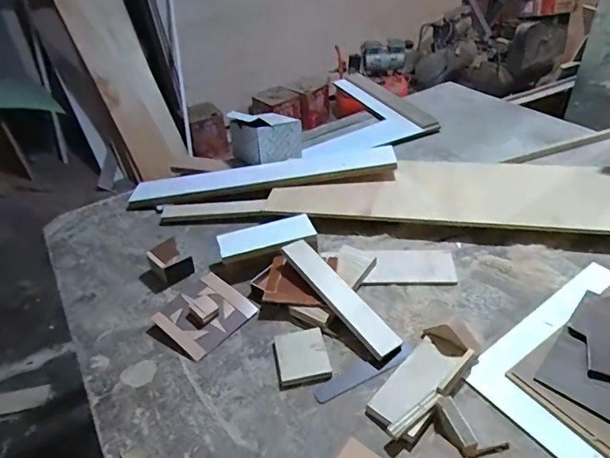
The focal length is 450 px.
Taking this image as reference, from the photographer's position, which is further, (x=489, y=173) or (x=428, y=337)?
(x=489, y=173)

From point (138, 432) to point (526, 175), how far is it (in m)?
0.78

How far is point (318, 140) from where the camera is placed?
3.761 ft

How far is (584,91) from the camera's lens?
1.55m

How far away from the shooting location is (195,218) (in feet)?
2.95

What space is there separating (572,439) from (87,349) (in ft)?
2.20

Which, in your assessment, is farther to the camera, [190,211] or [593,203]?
[190,211]

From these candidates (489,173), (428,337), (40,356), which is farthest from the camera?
(40,356)

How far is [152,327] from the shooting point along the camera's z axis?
688 mm

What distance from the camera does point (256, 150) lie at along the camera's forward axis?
0.98 m

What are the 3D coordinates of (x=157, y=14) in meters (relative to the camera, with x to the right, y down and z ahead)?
(-0.755, -1.095, 2.302)

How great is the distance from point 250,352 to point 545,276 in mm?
486

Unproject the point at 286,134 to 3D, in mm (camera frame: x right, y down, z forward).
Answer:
(-40, -208, 984)

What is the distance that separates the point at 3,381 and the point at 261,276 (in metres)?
1.47

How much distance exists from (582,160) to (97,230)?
1074 mm

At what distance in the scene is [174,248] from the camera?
0.83m

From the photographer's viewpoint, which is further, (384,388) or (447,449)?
(384,388)

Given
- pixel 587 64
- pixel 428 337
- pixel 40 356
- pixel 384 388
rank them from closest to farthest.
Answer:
pixel 384 388
pixel 428 337
pixel 587 64
pixel 40 356

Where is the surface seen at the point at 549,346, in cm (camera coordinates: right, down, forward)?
(33.2, 16.0, 60.1)

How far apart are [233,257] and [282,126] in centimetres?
35.9

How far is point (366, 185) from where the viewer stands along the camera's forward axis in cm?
89.4

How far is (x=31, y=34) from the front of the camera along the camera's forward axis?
201.9 centimetres

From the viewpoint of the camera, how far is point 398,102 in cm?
127.5
